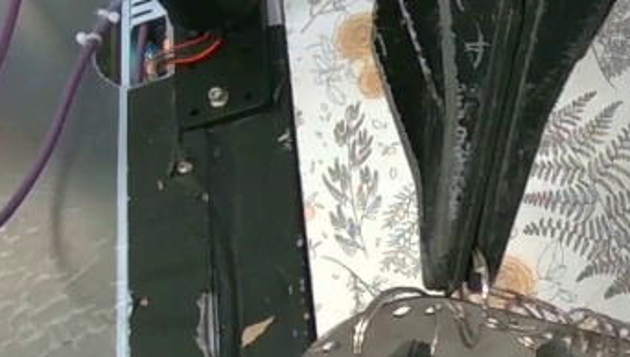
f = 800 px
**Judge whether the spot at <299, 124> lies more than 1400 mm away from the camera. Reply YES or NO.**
NO

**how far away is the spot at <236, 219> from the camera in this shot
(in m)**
0.540 m

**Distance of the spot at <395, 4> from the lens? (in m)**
0.206 m

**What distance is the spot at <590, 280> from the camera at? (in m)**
0.430 m

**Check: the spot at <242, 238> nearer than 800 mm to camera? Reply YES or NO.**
YES

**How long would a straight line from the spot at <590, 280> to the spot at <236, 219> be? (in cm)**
23.3 cm

